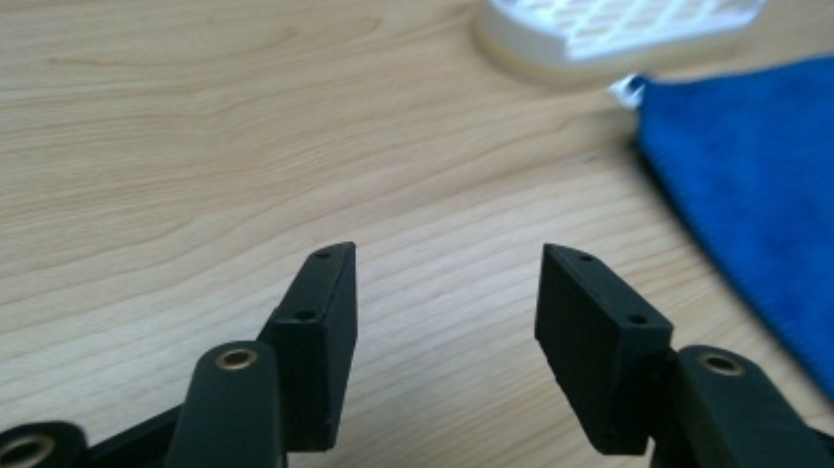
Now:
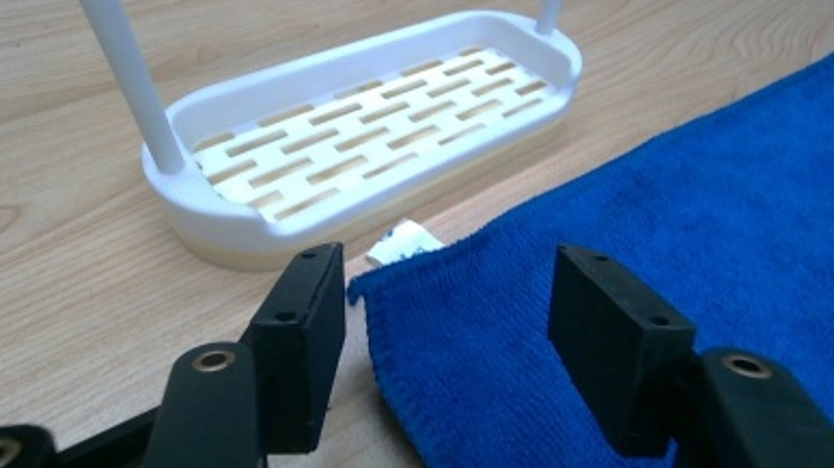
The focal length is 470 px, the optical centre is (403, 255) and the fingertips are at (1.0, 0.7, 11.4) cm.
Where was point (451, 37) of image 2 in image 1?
out of view
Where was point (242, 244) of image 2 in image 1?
[543, 58]
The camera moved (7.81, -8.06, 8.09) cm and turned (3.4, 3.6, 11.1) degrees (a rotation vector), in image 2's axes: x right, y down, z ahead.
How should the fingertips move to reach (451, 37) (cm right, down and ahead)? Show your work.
In image 1: out of view, so can't triangulate
Depth: about 20.2 cm
Right of the camera = (x - centre x) * depth / focal length = (451 - 403) * 20.2 / 470 = 2.1 cm
Down from the camera = (y - centre y) * depth / focal length = (37 - 255) * 20.2 / 470 = -9.4 cm
Offset = (right, down, depth) - fingertips = (2.1, -9.4, 20.2) - (1.0, 0.7, 11.4) = (1.1, -10.1, 8.8) cm
Would closing now pinch that exact spot? no
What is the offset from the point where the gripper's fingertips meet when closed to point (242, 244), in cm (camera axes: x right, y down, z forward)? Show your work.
In image 1: (543, 58)
Lens distortion: small
Without the rotation = (543, 58) rotated by (-3.4, -3.6, -11.1) degrees = (473, 73)
Disparity in x = 473 - 242 = 231 px
Pixels from centre = 473 - 403 = 70 px
Depth = (focal length * move right - pixels from centre * move ahead) / disparity = (470 * 7.81 - 70 * 8.09) / 231 = (3670.7 - 566.3) / 231 = 3104.4 / 231 = 13.4 cm
Right of the camera = (x - centre x) * depth / focal length = (242 - 403) * 13.4 / 470 = -4.6 cm
Down from the camera = (y - centre y) * depth / focal length = (244 - 255) * 13.4 / 470 = -0.3 cm
Offset = (right, down, depth) - fingertips = (-4.6, -0.3, 13.4) - (1.0, 0.7, 11.4) = (-5.6, -1.0, 2.0) cm
Would closing now pinch that exact spot? no
